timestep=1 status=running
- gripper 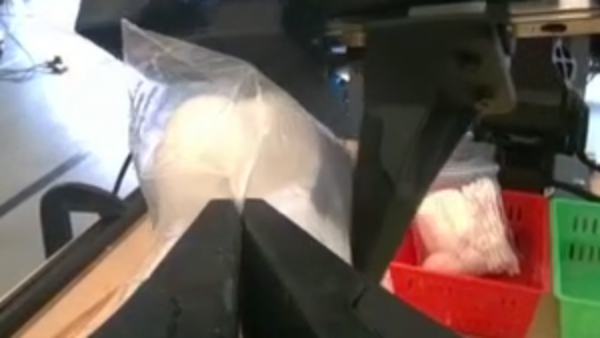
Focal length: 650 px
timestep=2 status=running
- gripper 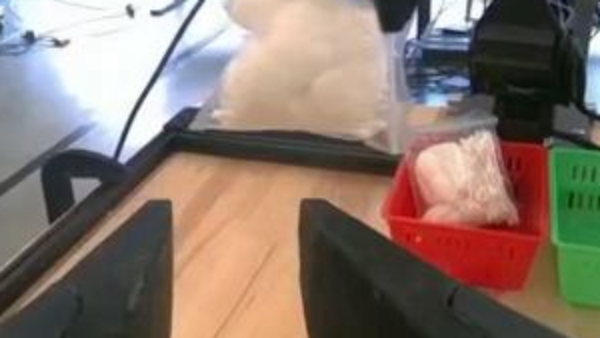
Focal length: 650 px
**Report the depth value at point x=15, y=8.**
About 482.8cm.

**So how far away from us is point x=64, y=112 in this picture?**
About 314.8cm.

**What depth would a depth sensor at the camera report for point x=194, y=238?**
About 59.4cm.

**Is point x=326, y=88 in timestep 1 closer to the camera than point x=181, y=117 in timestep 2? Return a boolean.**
True

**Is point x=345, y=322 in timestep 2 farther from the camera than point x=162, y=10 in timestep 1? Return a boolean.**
False

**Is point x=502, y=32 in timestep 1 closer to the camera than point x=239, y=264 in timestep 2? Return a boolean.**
True

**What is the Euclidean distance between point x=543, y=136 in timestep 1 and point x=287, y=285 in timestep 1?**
About 57.8cm.

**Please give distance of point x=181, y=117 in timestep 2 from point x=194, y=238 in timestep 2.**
About 24.2cm.

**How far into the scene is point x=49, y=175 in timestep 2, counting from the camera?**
About 66.4cm.

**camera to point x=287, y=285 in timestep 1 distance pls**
About 7.8cm.

